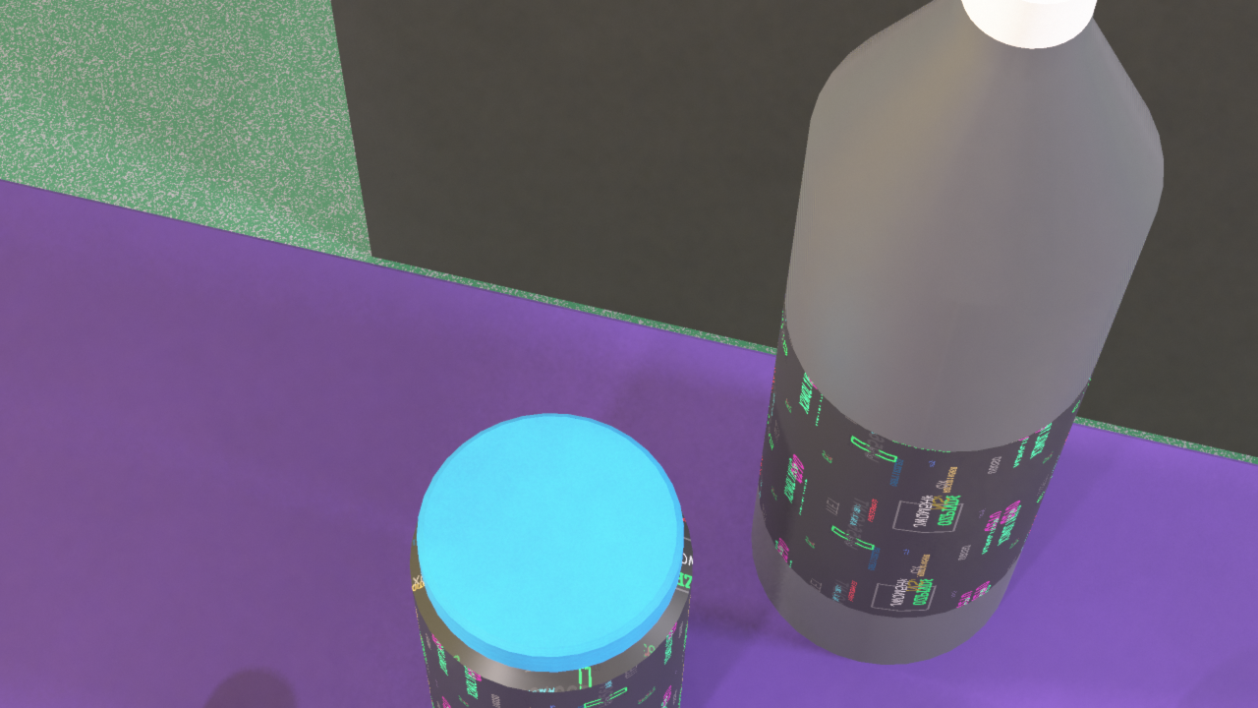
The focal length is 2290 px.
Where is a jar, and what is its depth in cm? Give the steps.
Pixel: (552, 570)
Opposite edges: (410, 560), (692, 560)
Span in the image = 692 - 410 = 282 px
True span ≈ 7.9 cm
Distance from the camera = focal length · true span / span in the image = 2290 · 7.9 / 282 = 64.2 cm
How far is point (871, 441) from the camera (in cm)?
61.9
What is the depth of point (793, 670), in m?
0.747
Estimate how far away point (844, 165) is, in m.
0.551
